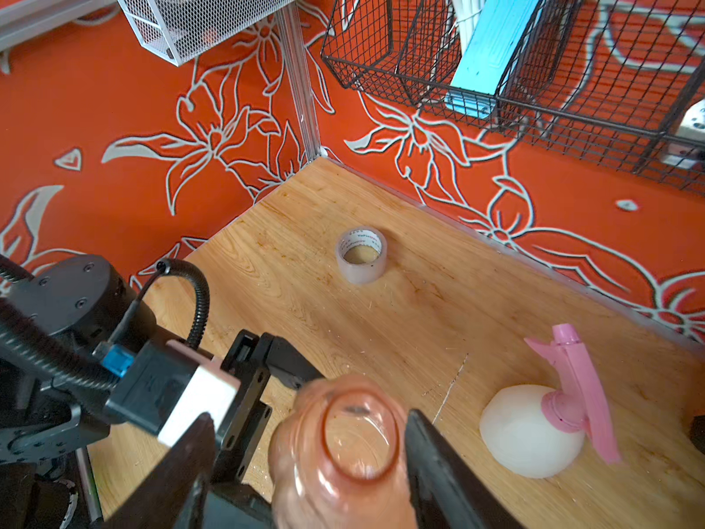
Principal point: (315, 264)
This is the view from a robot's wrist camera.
> With x right, y down, z forward as the camera axes, give the position of the tape roll relative to the gripper's fingertips in m.
(0.091, -0.027, 0.428)
> Find the displacement vector from the gripper fingertips to the all-pink spray nozzle, in m, with components along the camera axes, x right, y down, z forward.
(0.215, 0.065, 0.144)
> Give the white spray bottle's coordinates in the camera frame, in m, with axes x right, y down, z forward.
(0.211, 0.141, 0.277)
